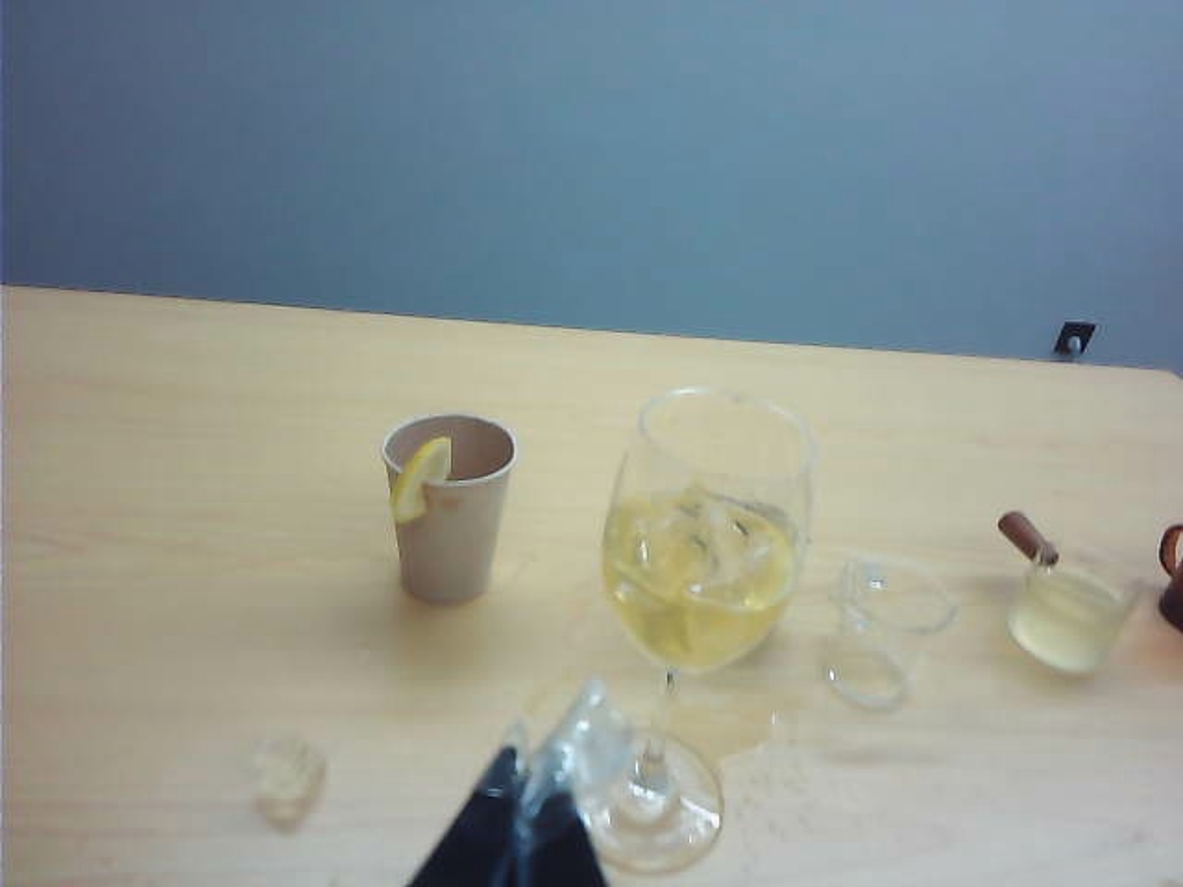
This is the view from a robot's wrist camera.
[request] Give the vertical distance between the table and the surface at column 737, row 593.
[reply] Its height is 150 mm.
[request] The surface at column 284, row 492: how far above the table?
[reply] It's 0 mm up.
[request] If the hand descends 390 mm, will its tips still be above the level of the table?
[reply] No.
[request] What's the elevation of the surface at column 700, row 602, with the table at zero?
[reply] Its height is 148 mm.
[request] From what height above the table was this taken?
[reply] The camera is at 340 mm.
